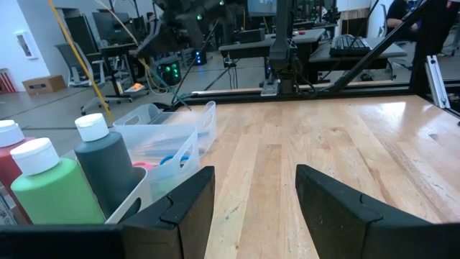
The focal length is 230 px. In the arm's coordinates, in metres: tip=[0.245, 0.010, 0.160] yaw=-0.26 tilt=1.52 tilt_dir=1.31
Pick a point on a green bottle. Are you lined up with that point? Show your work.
Green bottle: pixel (52, 189)
Where the gripper would land, going straight down: below the image
Gap right in the image ≈ -0.165 m
Gap up in the image ≈ 0.065 m
Image right, in the arm's axes = (cos(yaw), sin(yaw)) = (cos(-0.26), sin(-0.26)) = (0.966, -0.257)
Image up, in the arm's axes = (-sin(yaw), cos(yaw)) = (0.257, 0.966)
Move = gap right * image right + gap up * image up = -0.165 * (0.966, -0.257) + 0.065 * (0.257, 0.966) = (-0.143, 0.105) m
New position = tip + move = (0.245, 0.010) + (-0.143, 0.105) = (0.102, 0.115) m
Distance to move = sqrt((-0.143)^2 + 0.105^2) = 0.177 m
Lined up (within 0.02 m)? 0.177 >= 0.02, so no
